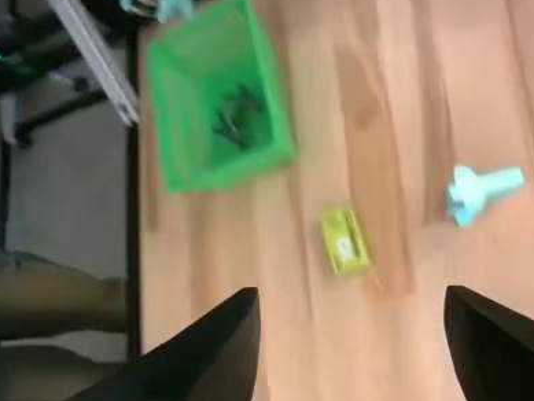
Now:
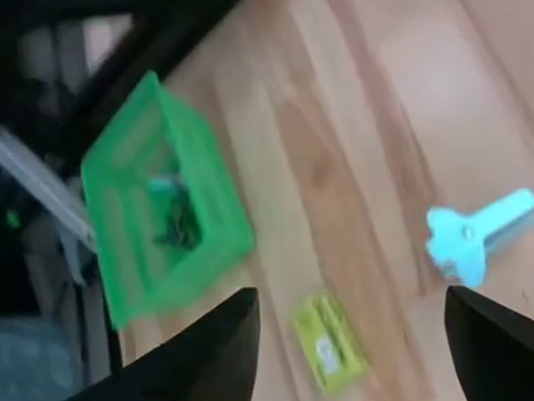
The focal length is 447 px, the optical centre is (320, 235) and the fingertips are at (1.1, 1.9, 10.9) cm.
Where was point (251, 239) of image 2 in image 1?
[294, 153]
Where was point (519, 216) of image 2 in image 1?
[510, 186]
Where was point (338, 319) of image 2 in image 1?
[358, 226]
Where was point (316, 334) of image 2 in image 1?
[339, 234]
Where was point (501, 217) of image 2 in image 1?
[499, 183]
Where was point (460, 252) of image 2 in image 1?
[472, 199]
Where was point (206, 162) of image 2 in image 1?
[272, 78]
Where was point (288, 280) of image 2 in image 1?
[320, 189]
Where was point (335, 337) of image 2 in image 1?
[354, 238]
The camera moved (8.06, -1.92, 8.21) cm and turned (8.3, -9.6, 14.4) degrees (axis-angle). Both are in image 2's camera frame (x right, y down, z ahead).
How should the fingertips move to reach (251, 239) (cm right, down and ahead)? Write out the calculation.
In image 1: (294, 153)
Lens distortion: small
Without the rotation = (294, 153) rotated by (-8.3, 9.6, -14.4) degrees = (357, 218)
Disparity in x = 357 − 251 = 106 px
Pixels from centre = 357 − 320 = 37 px
Depth = (focal length × move right − pixels from centre × move ahead) ÷ disparity = (447 × 8.06 − 37 × 8.21) ÷ 106 = (3602.82 − 303.77) ÷ 106 = 3299.05 ÷ 106 = 31.1 cm
Right of the camera = (x − centre x) × depth ÷ focal length = (251 − 320) × 31.1 ÷ 447 = -4.8 cm
Down from the camera = (y − centre y) × depth ÷ focal length = (239 − 235) × 31.1 ÷ 447 = 0.3 cm
From the fingertips = (right, down, depth) − fingertips = (-4.8, 0.3, 31.1) − (1.1, 1.9, 10.9) = (-5.9, -1.6, 20.2) cm
Between the fingers? no
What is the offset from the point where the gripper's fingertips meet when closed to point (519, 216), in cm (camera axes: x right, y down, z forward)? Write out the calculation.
In image 1: (510, 186)
Lens distortion: small
Without the rotation = (510, 186) rotated by (-8.3, 9.6, -14.4) degrees = (590, 190)
Disparity in x = 590 − 519 = 71 px
Pixels from centre = 590 − 320 = 270 px
Depth = (focal length × move right − pixels from centre × move ahead) ÷ disparity = (447 × 8.06 − 270 × 8.21) ÷ 71 = (3602.82 − 2216.7) ÷ 71 = 1386.12 ÷ 71 = 19.5 cm
Right of the camera = (x − centre x) × depth ÷ focal length = (519 − 320) × 19.5 ÷ 447 = 8.7 cm
Down from the camera = (y − centre y) × depth ÷ focal length = (216 − 235) × 19.5 ÷ 447 = -0.8 cm
From the fingertips = (right, down, depth) − fingertips = (8.7, -0.8, 19.5) − (1.1, 1.9, 10.9) = (7.6, -2.7, 8.6) cm
Between the fingers? no
